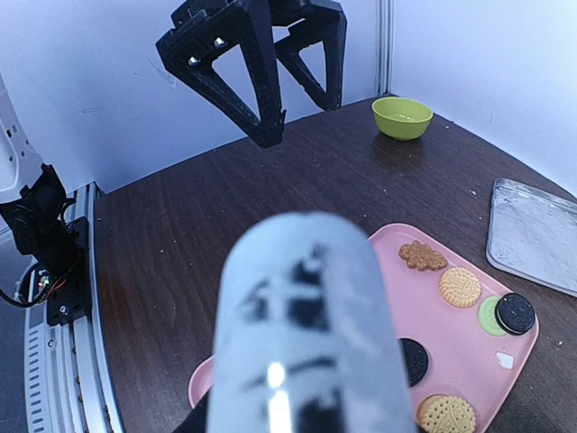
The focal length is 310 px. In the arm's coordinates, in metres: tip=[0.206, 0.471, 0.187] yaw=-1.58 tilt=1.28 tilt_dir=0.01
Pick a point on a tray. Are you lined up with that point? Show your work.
Tray: pixel (465, 370)
Where the gripper would land if it went straight down: below the picture
Offset right in the picture ≈ 0.142 m
Offset up in the picture ≈ 0.043 m
Picture right, in the arm's axes = (cos(yaw), sin(yaw)) = (cos(-1.58), sin(-1.58)) = (-0.009, -1.000)
Picture up, in the arm's axes = (-sin(yaw), cos(yaw)) = (1.000, -0.009)
Move = offset right · picture right + offset up · picture up = 0.142 · (-0.009, -1.000) + 0.043 · (1.000, -0.009) = (0.042, -0.142) m
New position = tip + move = (0.206, 0.471) + (0.042, -0.142) = (0.248, 0.329) m
Length of the move = √(0.042² + (-0.142)²) = 0.148 m
Lined up (within 0.02 m)? 0.148 ≥ 0.02, so no
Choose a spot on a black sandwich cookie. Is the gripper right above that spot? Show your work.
Black sandwich cookie: pixel (514, 311)
Where the gripper would land if it went straight down: below the picture
Offset right in the picture ≈ 0.205 m
Offset up in the picture ≈ 0.083 m
Picture right, in the arm's axes = (cos(yaw), sin(yaw)) = (cos(-1.58), sin(-1.58)) = (-0.009, -1.000)
Picture up, in the arm's axes = (-sin(yaw), cos(yaw)) = (1.000, -0.009)
Move = offset right · picture right + offset up · picture up = 0.205 · (-0.009, -1.000) + 0.083 · (1.000, -0.009) = (0.081, -0.206) m
New position = tip + move = (0.206, 0.471) + (0.081, -0.206) = (0.287, 0.265) m
Length of the move = √(0.081² + (-0.206)²) = 0.221 m
Lined up (within 0.02 m)? 0.221 ≥ 0.02, so no
